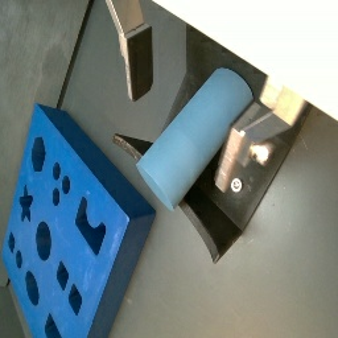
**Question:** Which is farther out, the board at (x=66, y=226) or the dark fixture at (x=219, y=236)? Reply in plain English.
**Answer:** The board, I'd say.

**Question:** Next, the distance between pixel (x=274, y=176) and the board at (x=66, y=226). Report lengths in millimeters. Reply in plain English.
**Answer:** It's about 246mm.

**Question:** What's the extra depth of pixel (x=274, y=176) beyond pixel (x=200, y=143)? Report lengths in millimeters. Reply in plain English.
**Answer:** 25mm behind.

